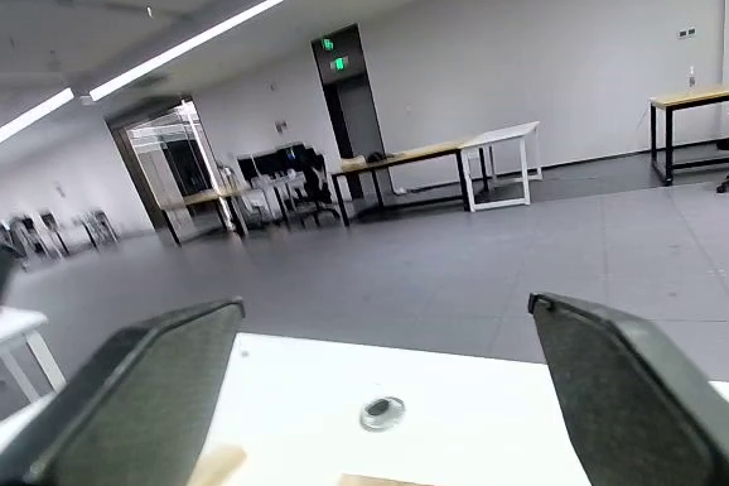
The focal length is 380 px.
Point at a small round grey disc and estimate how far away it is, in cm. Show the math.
Position in the image: (382, 414)
Edge pixels: (382, 398), (382, 431)
Size in pixels = 431 - 398 = 33 px
Physical size: about 3.6 cm
Distance = focal length * physical size / size in pixels = 380 * 3.6 / 33 = 41.5 cm
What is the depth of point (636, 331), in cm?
6.6
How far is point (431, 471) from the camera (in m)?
0.315
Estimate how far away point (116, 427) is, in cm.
5.7
